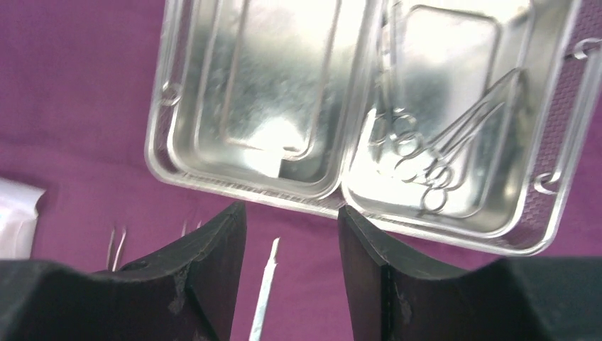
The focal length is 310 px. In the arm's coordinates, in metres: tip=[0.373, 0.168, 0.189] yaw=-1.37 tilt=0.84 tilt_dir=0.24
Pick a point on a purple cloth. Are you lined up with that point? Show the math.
Purple cloth: pixel (80, 45)
Going straight down, the gripper lands at: (300, 189)
Offset right in the image ~ -0.235 m
Offset up in the image ~ 0.150 m
Image right, in the arm's axes = (cos(yaw), sin(yaw)) = (cos(-1.37), sin(-1.37)) = (0.199, -0.980)
Image up, in the arm's axes = (-sin(yaw), cos(yaw)) = (0.980, 0.199)
Move = offset right * image right + offset up * image up = -0.235 * (0.199, -0.980) + 0.150 * (0.980, 0.199) = (0.100, 0.260) m
Target = tip + move = (0.373, 0.168) + (0.100, 0.260) = (0.473, 0.428) m
Distance to move = sqrt(0.100**2 + 0.260**2) = 0.279 m
Lined up (within 0.02 m)? 0.279 >= 0.02, so no
